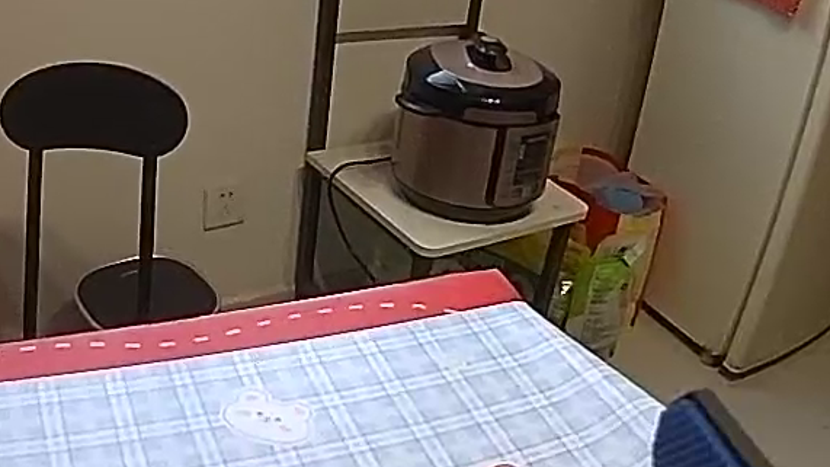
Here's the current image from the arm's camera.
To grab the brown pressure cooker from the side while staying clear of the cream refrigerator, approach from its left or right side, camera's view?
left
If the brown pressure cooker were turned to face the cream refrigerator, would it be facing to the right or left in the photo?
right
